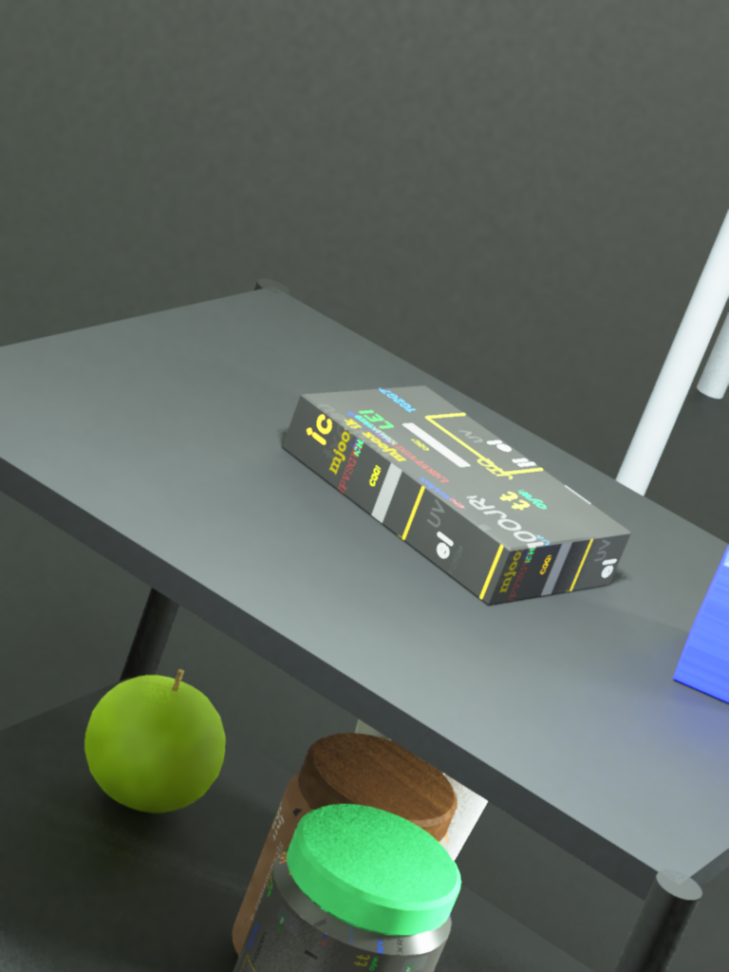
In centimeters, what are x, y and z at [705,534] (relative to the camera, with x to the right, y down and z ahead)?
(14.4, 2.1, 111.0)

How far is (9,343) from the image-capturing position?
2.172 meters

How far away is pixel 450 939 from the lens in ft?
3.828

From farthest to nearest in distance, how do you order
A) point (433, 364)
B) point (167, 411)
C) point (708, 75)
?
point (708, 75) > point (433, 364) > point (167, 411)

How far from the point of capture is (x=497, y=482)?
1.018 metres

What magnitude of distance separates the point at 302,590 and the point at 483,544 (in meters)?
0.078

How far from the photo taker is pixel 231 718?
1.741 meters

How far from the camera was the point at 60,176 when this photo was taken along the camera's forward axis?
2.580m

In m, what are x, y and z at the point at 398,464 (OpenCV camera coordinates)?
(0.013, -0.008, 1.001)

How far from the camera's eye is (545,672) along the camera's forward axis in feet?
3.091

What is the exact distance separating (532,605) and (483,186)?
208.2 centimetres

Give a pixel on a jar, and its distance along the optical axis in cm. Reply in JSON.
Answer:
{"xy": [354, 897], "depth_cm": 94.2}

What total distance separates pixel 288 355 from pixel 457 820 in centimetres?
21.3

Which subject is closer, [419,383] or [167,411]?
[167,411]

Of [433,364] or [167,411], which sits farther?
[433,364]

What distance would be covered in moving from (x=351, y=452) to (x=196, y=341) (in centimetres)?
12.6

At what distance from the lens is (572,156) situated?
328.3 centimetres

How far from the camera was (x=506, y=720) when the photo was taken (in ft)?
2.948
